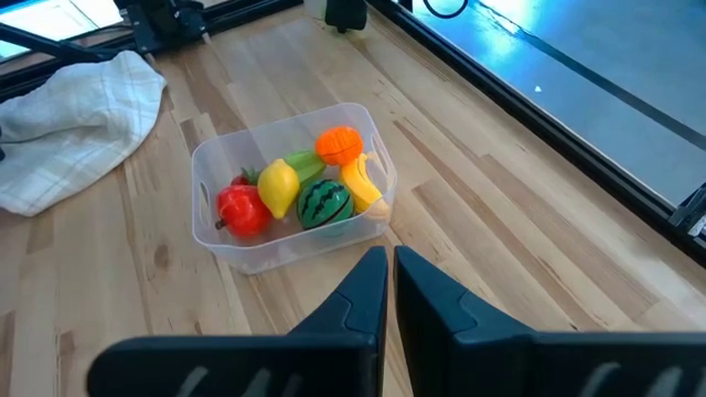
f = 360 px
Question: For this image, determine the depth of the spot at pixel column 20, row 116. Use metres. Leave out the unit.
Answer: 0.542

Question: Can you tell how far the spot at pixel column 54, row 244 is from the camera? Use metres. Leave out the unit.
Answer: 0.433

Question: How far does the spot at pixel column 425, row 322 lie from the point of view of this shot? Use metres. Leave out the unit.
Answer: 0.072

Question: Say the depth of the spot at pixel column 531, row 121. Use metres. Leave out the unit.
Answer: 0.473

Question: What distance separates the spot at pixel column 563, row 32 from the camera? Use metres. Leave out the unit.
Answer: 2.433

Question: Taking depth into account, what's the distance between the spot at pixel column 20, row 116 and the spot at pixel column 578, row 322? Use metres. Leave out the unit.
Answer: 0.786

